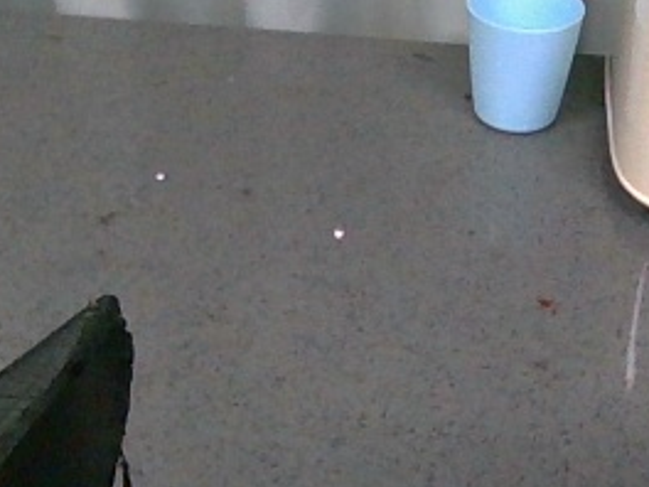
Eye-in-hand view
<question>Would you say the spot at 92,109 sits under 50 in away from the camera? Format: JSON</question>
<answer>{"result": true}</answer>
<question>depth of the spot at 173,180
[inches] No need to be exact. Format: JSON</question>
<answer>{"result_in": 25}</answer>
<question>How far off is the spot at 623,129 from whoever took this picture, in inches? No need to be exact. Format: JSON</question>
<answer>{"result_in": 22}</answer>
